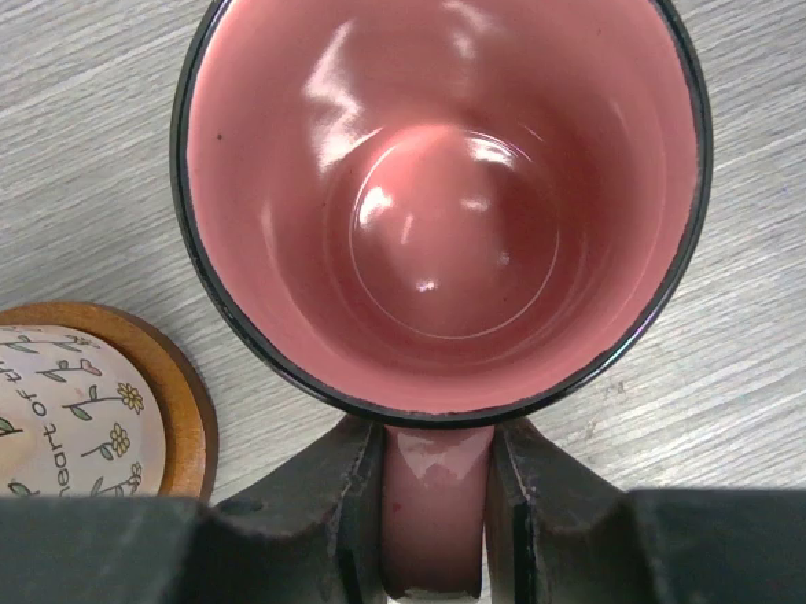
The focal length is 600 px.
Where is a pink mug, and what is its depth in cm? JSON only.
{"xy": [444, 146], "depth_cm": 14.2}
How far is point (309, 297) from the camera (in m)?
0.122
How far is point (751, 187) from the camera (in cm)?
22.0
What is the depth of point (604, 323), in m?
0.101
